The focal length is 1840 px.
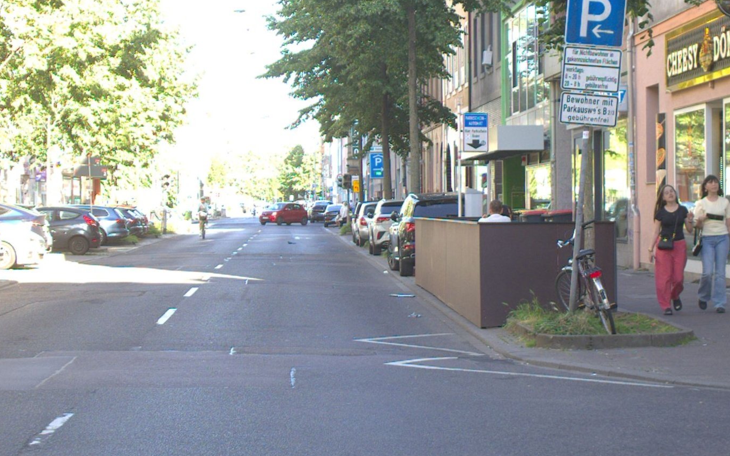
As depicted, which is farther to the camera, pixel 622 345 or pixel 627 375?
pixel 622 345

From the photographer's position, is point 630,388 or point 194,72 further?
point 194,72

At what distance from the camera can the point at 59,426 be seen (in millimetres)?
12763

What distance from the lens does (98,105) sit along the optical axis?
49.0 m

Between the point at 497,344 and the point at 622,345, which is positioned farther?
the point at 497,344

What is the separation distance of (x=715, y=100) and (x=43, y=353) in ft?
45.8

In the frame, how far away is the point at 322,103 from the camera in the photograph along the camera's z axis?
61.3 metres

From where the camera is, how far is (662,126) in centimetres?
3388

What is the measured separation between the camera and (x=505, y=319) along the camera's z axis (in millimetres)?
21897

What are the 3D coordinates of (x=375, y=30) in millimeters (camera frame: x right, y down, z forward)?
(256, -4820, 45200)

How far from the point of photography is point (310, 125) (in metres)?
58.9

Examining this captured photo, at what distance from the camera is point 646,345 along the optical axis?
18.4 metres

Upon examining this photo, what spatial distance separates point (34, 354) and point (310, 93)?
140ft

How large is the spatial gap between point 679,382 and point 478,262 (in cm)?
841

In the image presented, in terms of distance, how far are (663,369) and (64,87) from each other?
1350 inches

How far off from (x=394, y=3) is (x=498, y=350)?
999 inches

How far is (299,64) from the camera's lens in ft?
193

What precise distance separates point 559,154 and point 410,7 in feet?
16.9

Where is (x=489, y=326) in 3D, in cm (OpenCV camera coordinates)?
(153, 120, 2263)

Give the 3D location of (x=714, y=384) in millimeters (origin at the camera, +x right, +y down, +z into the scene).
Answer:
(3016, 1344, 15993)

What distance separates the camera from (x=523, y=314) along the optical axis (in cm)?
2186

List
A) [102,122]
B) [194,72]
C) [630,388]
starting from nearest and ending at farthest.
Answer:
[630,388], [102,122], [194,72]

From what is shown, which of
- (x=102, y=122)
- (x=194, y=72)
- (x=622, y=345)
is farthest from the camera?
(x=194, y=72)
